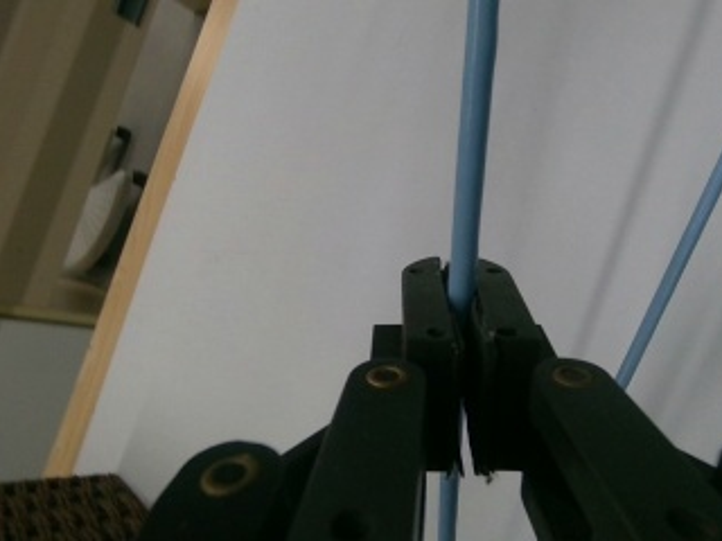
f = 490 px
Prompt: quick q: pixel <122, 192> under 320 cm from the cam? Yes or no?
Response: yes

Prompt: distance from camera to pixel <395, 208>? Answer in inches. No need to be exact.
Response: 10 in

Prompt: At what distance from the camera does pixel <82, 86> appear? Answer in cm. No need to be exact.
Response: 127 cm

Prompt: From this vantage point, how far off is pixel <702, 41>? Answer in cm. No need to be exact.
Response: 17 cm

